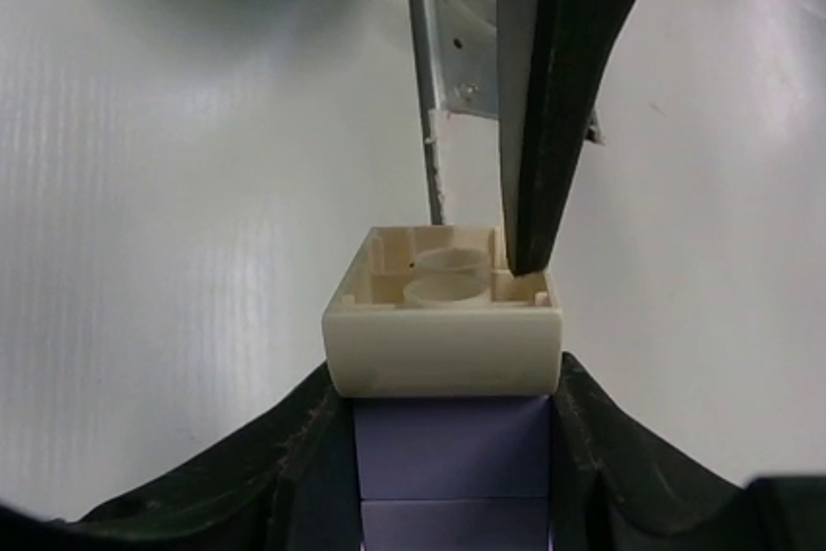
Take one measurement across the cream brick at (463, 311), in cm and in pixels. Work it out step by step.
Actual size ≈ 3.2 cm
Edges: (326, 311), (561, 311)
Size in pixels = 561 - 326 = 235 px
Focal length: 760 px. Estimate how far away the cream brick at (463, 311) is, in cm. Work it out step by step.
Distance = focal length · actual size / size in pixels = 760 · 3.2 / 235 = 10.3 cm
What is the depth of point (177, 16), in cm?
33.3
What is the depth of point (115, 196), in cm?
29.8
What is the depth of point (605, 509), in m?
0.07
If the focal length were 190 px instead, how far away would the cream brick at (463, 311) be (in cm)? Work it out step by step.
Distance = focal length · actual size / size in pixels = 190 · 3.2 / 235 = 2.6 cm
